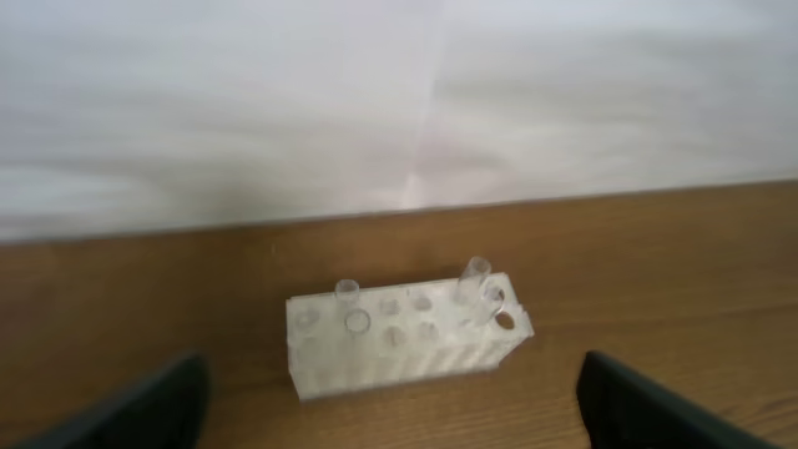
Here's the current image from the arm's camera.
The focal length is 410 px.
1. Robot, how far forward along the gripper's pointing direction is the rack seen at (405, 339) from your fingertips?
It's 0.158 m.
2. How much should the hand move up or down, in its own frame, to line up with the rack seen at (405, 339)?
Shift 0.134 m down.
